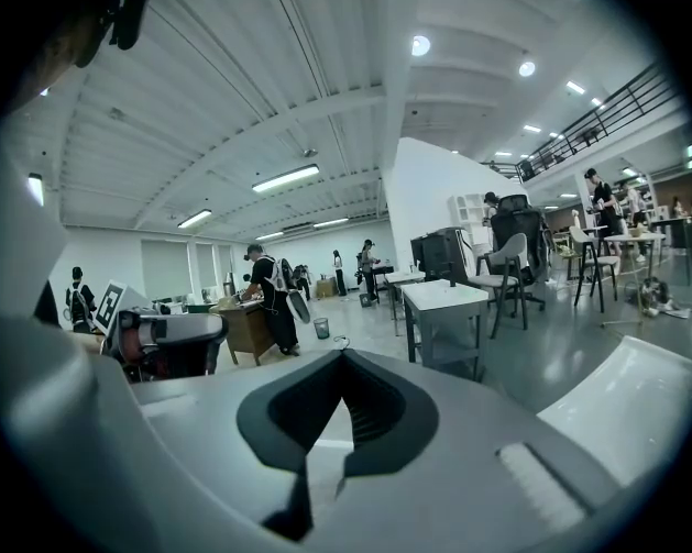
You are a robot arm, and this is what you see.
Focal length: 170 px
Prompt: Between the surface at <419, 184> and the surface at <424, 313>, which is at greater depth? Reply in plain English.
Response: Of the surface at <419, 184> and the surface at <424, 313>, the more remote from the camera is the surface at <419, 184>.

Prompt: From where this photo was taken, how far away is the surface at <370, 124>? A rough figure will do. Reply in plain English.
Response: Measured from the camera, the surface at <370, 124> is 1.8 meters away.

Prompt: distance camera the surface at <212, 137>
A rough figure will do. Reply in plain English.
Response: The photo places the surface at <212, 137> at a depth of 1.3 meters.

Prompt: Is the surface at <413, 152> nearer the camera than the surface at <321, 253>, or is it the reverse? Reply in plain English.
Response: Between the surface at <413, 152> and the surface at <321, 253>, the lens is nearest to the surface at <413, 152>.

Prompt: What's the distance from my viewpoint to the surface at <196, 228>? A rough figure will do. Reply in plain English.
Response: The surface at <196, 228> is at a depth of 3.7 meters.

